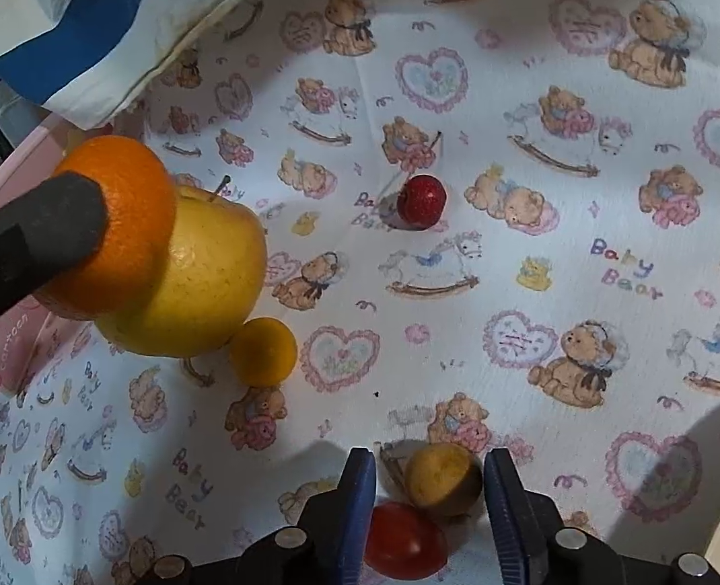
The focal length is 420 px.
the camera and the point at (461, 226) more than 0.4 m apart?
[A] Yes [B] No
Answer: [B]
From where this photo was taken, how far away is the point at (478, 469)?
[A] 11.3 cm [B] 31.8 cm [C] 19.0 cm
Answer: [A]
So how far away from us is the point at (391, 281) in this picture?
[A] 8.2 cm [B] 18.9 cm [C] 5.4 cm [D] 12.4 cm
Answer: [B]
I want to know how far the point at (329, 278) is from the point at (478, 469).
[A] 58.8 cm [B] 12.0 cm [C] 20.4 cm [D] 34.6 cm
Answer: [B]
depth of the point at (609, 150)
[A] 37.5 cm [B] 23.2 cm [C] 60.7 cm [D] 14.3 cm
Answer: [D]
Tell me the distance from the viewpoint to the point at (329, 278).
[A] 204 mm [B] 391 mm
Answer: [A]
